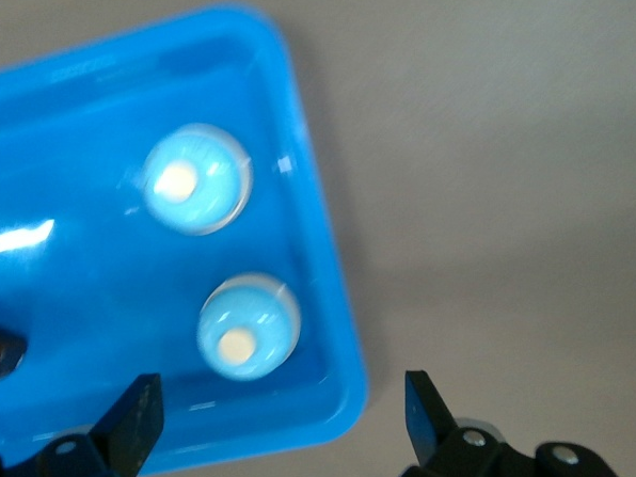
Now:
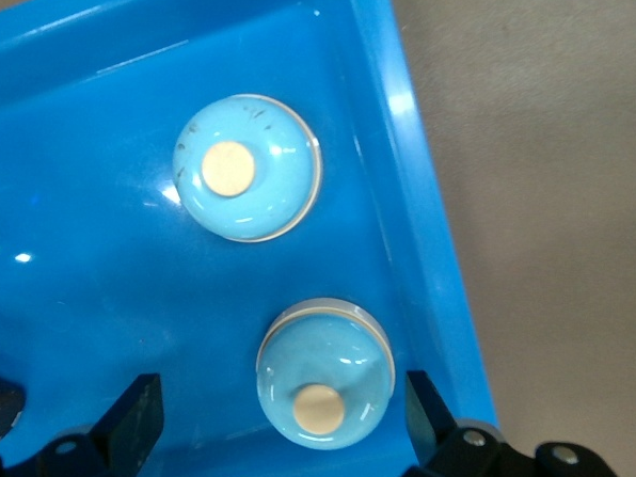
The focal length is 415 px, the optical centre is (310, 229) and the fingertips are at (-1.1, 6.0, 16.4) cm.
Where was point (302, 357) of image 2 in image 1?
[229, 312]
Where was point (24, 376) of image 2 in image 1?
[26, 329]
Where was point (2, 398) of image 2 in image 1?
[8, 345]
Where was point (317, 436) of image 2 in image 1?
[236, 365]
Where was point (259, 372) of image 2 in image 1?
[201, 323]
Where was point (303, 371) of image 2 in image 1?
[229, 321]
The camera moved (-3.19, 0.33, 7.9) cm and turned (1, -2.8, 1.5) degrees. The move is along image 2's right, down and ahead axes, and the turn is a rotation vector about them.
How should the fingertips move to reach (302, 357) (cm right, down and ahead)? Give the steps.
Match in image 1: (229, 312)
Lens distortion: small
Without the rotation = (229, 312) rotated by (-1, 2.8, -1.5) degrees = (252, 321)
Disparity in x = 252 − 302 = -50 px
Pixels from centre = 252 − 310 = -58 px
Depth = (focal length × move right − pixels from centre × move ahead) ÷ disparity = (415 × (-3.19) − (-58) × 7.9) ÷ (-50) = (-1323.85 − (-458.2)) ÷ (-50) = -865.65 ÷ (-50) = 17.3 cm
Right of the camera = (x − centre x) × depth ÷ focal length = (302 − 310) × 17.3 ÷ 415 = -0.3 cm
Down from the camera = (y − centre y) × depth ÷ focal length = (357 − 229) × 17.3 ÷ 415 = 5.3 cm
From the fingertips = (right, down, depth) − fingertips = (-0.3, 5.3, 17.3) − (-1.1, 6.0, 16.4) = (0.8, -0.7, 0.9) cm
Between the fingers? maybe
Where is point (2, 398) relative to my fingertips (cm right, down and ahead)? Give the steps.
Match in image 1: (8, 345)
Lens distortion: small
Without the rotation = (8, 345) rotated by (-1, 2.8, -1.5) degrees = (40, 356)
Disparity in y = 356 − 398 = -42 px
Pixels from centre = 356 − 229 = 127 px
Depth = (focal length × move down − pixels from centre × move ahead) ÷ disparity = (415 × 0.33 − 127 × 7.9) ÷ (-42) = (136.95 − 1003.3) ÷ (-42) = -866.35 ÷ (-42) = 20.6 cm
Right of the camera ≈ -15.5 cm
Down from the camera ≈ 8.5 cm
From the fingertips = (right, down, depth) − fingertips = (-15.5, 8.5, 20.6) − (-1.1, 6.0, 16.4) = (-14.4, 2.5, 4.2) cm
Between the fingers? no
